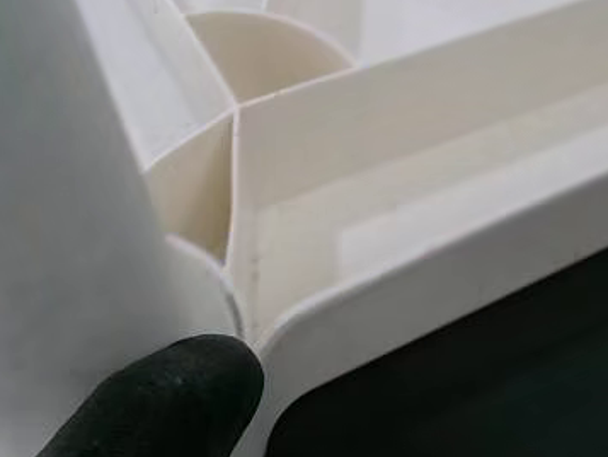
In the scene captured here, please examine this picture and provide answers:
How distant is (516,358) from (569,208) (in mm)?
38

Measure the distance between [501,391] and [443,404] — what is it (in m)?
0.014

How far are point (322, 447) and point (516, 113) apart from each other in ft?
0.409

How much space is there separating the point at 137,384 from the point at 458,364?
0.326 feet

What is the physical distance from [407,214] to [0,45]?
13.7 cm

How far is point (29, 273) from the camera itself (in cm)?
7.9

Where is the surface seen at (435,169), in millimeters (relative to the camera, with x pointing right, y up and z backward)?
(38, 17, -200)

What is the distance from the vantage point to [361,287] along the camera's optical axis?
4.98 inches

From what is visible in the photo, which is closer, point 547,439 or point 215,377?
point 215,377

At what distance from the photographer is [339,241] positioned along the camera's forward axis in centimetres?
18.6

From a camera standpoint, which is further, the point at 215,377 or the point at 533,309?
the point at 533,309

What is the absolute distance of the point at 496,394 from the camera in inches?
6.01

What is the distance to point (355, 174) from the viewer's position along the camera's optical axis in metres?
0.195

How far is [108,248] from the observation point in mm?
84

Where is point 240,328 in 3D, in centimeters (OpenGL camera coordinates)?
(-1.0, -1.6, -11.5)

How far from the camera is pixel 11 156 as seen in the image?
0.071 metres

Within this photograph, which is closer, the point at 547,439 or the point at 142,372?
the point at 142,372

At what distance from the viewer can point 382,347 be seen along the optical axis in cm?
15.2

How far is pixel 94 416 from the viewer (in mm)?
72

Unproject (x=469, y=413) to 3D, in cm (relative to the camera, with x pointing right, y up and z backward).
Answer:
(3.7, -4.1, -15.0)
